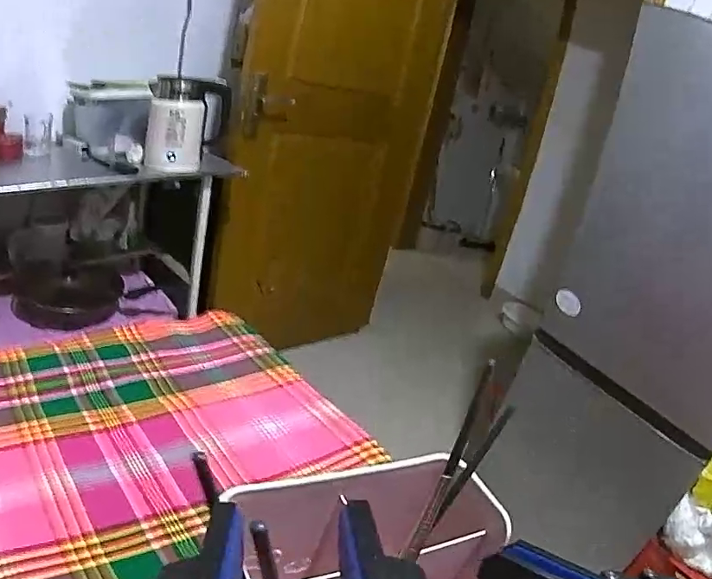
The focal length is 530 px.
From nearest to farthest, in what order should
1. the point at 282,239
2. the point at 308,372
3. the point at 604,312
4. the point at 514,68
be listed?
the point at 604,312 < the point at 282,239 < the point at 308,372 < the point at 514,68

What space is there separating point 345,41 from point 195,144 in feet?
2.096

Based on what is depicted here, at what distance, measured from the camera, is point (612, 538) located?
1.003 m

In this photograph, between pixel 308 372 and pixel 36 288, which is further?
pixel 308 372

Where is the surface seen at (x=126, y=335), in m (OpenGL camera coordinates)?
(-0.266, -0.048, -0.579)

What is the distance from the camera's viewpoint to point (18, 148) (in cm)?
121.1

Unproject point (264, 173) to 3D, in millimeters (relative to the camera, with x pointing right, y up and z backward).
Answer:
(-267, 354, -1568)

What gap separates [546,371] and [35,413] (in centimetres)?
101.0

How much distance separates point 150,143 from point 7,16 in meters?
0.623

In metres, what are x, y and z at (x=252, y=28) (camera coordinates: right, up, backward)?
(-0.260, 0.735, -1.340)

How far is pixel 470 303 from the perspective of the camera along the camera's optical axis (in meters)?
2.999

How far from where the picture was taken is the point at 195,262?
1423 millimetres

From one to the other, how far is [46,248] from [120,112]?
447 millimetres

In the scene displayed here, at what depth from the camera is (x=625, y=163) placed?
0.954 meters

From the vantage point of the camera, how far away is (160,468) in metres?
0.402

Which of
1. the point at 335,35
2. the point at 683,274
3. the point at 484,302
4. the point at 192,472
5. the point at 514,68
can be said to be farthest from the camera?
the point at 514,68

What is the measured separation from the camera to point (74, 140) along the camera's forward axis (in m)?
1.343

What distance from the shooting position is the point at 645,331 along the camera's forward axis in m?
0.953

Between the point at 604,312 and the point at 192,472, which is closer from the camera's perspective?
the point at 192,472

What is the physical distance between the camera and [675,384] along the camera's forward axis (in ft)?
2.992

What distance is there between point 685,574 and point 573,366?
591 mm

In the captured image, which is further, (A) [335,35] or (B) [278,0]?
(A) [335,35]

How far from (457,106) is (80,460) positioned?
11.728ft
